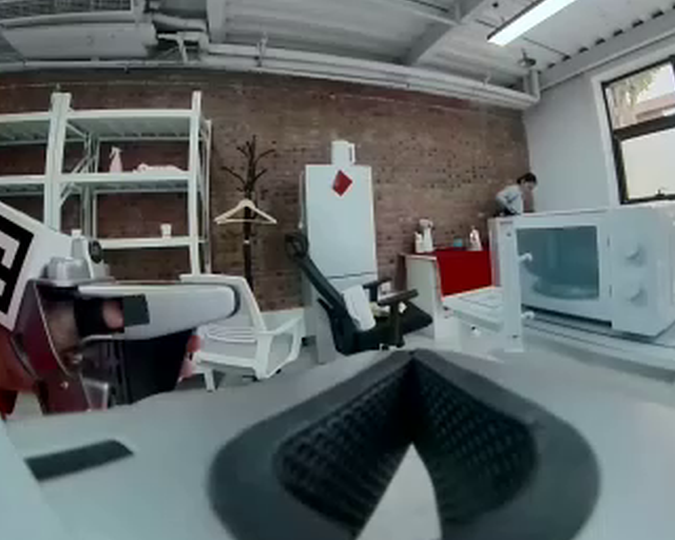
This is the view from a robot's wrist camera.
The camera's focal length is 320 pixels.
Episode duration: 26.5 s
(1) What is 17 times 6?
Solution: 102
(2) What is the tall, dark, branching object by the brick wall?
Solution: a coat rack
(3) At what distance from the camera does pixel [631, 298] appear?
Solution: About 0.4 m
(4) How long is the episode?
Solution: The episode lasts 26.5 seconds.
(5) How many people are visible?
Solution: There is one person visible.
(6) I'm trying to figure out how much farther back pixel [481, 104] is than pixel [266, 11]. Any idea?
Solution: About 1.1 m
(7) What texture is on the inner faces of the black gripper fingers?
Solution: a bumpy grid texture
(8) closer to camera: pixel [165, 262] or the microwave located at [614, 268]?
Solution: The microwave located at [614, 268]
